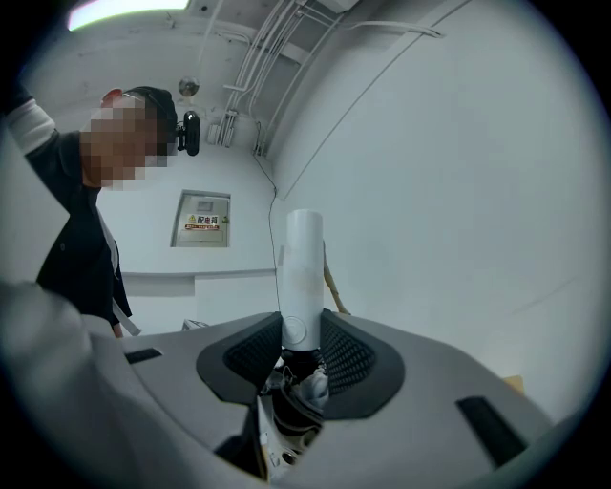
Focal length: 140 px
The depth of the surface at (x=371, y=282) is 0.615 m.
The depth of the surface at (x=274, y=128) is 1.465 m.
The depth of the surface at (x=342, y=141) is 0.762 m.
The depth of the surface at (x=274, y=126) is 1.444 m.
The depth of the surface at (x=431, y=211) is 0.404 m.
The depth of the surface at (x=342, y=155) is 0.772 m.
